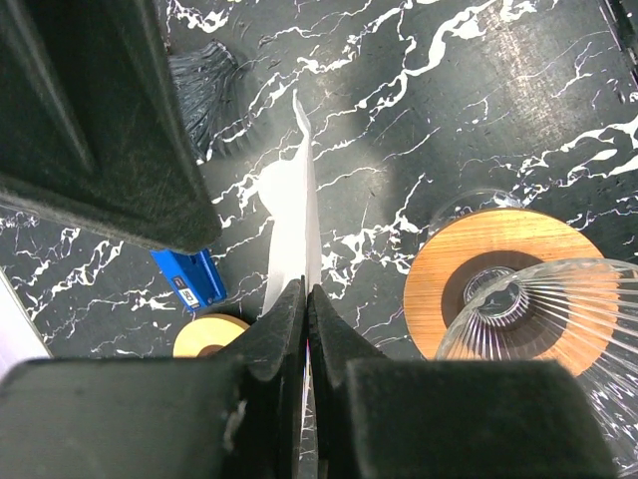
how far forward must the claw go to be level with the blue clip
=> Around 143 millimeters to go.
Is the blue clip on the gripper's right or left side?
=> Looks like left.
